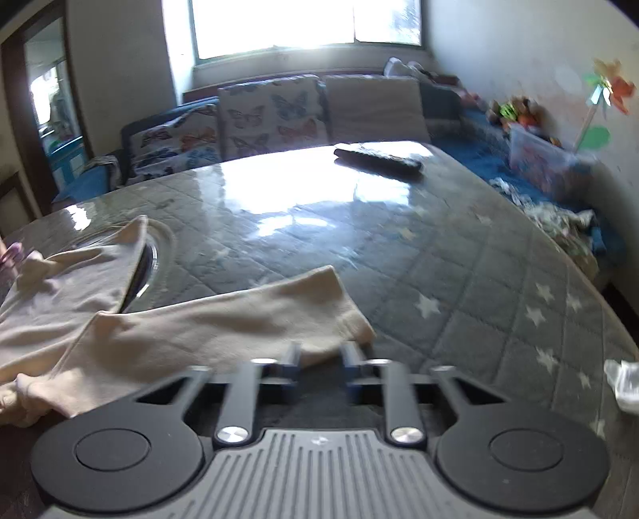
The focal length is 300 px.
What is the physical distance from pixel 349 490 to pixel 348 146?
0.547m

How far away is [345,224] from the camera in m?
0.328

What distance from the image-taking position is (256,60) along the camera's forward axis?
193.3cm

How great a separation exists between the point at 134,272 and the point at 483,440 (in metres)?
0.345

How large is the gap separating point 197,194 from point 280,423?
1.273 feet

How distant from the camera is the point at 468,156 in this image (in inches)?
54.11

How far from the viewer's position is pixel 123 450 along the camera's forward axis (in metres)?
0.043

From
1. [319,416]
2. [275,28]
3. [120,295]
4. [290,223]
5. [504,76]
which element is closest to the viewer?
[319,416]

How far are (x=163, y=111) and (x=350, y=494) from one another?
220.2 centimetres

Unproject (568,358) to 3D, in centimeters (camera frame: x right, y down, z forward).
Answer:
(19.7, 6.5, 16.7)

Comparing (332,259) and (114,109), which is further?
(114,109)

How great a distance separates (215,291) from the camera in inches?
10.16

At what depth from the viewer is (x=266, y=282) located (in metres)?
0.263

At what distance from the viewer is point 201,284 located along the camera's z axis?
26.8 cm

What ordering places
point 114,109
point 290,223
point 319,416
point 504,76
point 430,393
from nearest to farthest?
point 430,393 < point 319,416 < point 290,223 < point 504,76 < point 114,109

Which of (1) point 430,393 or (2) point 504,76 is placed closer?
(1) point 430,393

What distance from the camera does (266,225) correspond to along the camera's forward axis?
13.37 inches

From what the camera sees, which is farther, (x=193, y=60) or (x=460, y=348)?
(x=193, y=60)

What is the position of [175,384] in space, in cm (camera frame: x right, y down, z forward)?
(-4.2, 3.2, 7.6)

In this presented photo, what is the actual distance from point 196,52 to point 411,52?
1905 millimetres

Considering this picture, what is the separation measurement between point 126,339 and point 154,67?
6.828 ft

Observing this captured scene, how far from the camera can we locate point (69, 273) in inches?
11.97

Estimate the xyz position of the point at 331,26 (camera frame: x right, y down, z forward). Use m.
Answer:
(0.098, -2.181, 1.905)
